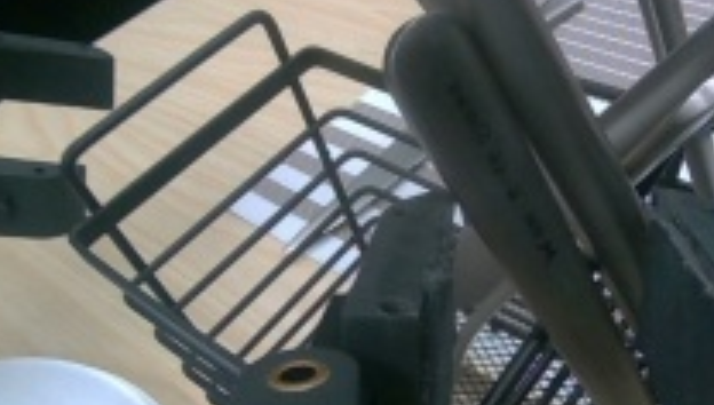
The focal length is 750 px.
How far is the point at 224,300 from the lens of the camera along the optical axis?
337 millimetres

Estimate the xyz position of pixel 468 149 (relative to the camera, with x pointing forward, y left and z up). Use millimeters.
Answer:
(96, -15, 7)

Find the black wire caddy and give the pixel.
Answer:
(269, 152)

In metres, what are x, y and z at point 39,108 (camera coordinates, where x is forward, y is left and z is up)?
(0.495, 0.190, 0.058)

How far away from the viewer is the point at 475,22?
0.305 ft

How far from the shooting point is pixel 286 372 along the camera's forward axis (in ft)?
0.231

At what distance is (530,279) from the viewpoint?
0.104 metres

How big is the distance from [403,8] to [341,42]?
0.153ft

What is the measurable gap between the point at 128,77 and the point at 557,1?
270 millimetres

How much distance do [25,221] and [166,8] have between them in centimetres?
35.0

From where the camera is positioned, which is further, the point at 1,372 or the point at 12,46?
the point at 1,372

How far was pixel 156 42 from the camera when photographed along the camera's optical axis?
1.696 feet

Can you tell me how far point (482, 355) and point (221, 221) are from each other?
6.06 inches

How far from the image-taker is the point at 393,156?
37.0 cm

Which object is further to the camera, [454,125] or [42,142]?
[42,142]

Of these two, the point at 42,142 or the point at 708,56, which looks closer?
the point at 708,56

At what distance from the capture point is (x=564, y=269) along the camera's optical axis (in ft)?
0.339

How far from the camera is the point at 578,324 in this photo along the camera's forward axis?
3.57 inches
